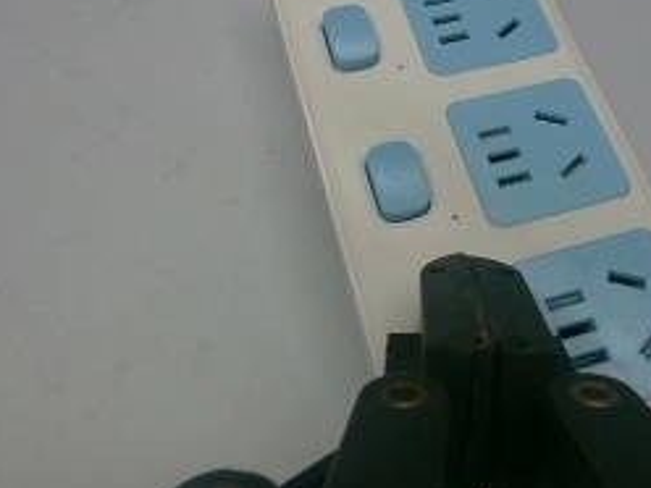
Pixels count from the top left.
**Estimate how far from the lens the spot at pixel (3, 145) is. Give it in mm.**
Depth: 176 mm.

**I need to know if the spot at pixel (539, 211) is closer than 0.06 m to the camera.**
no

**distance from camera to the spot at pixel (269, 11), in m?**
It's roughly 0.190 m from the lens.

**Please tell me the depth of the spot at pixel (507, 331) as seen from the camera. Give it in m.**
Approximately 0.075 m.

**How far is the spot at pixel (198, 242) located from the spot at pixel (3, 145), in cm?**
~6.5 cm

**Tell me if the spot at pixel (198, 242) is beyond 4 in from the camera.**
yes

